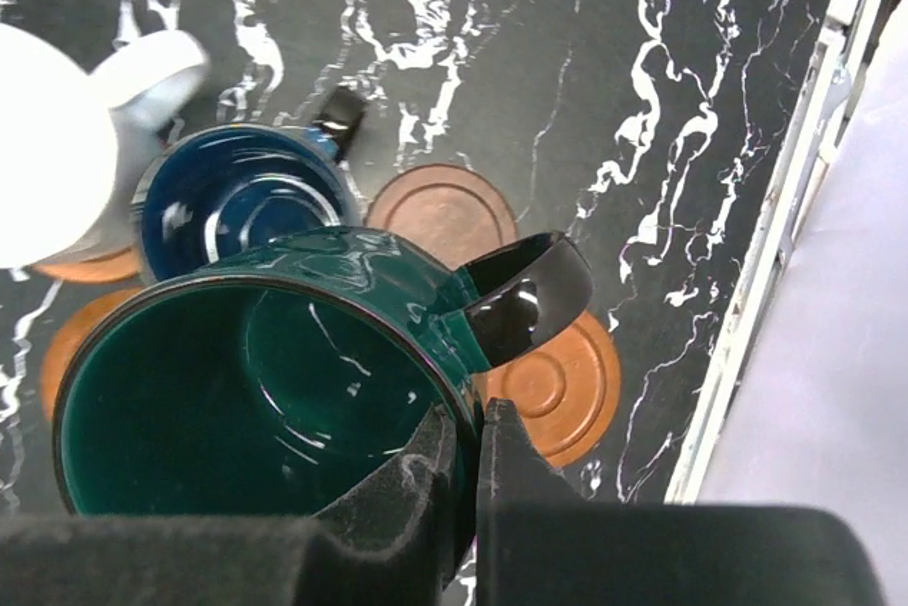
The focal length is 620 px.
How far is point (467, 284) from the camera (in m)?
0.157
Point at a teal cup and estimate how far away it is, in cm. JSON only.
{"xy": [258, 378], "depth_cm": 16.8}
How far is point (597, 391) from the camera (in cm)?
38.5
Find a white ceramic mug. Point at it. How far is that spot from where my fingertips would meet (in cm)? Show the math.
Where the fingertips would meet: at (473, 409), depth ≈ 14.9 cm
White ceramic mug: at (30, 143), depth ≈ 22.6 cm
Ahead = object depth - fingertip depth = 22.6 - 14.9 = 7.7 cm
Right of the fingertips ≈ -16.7 cm
Down from the fingertips ≈ -8.8 cm
Total distance = √(ahead² + right² + down²) = √(7.7² + (-16.7)² + (-8.8)²) = 20.4 cm
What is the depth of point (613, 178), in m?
0.381
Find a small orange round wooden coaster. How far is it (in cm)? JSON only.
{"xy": [557, 383], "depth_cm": 38.2}
